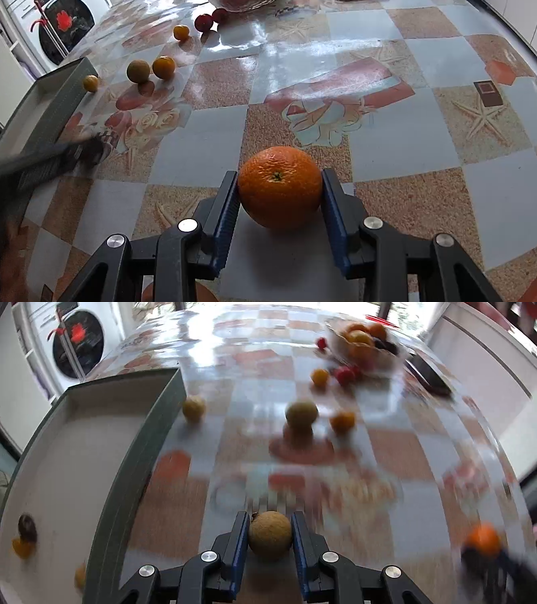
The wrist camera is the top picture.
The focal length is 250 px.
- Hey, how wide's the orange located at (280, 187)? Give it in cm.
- approx. 3.6 centimeters
